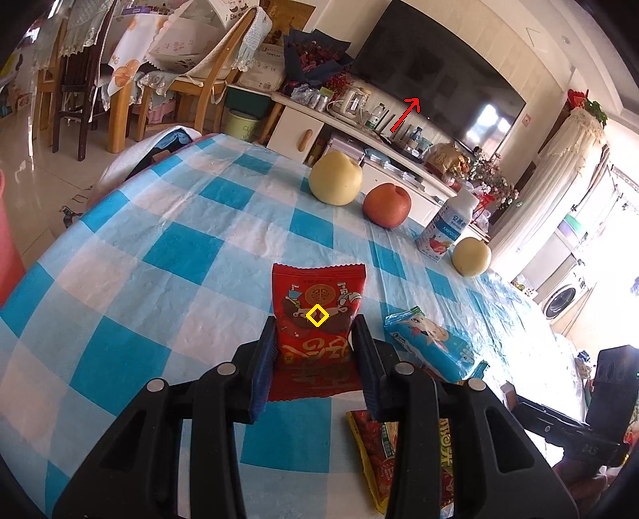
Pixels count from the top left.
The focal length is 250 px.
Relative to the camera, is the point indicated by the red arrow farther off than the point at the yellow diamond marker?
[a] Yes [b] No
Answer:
a
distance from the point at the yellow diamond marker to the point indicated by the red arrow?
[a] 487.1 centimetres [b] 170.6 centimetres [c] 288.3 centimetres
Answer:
b
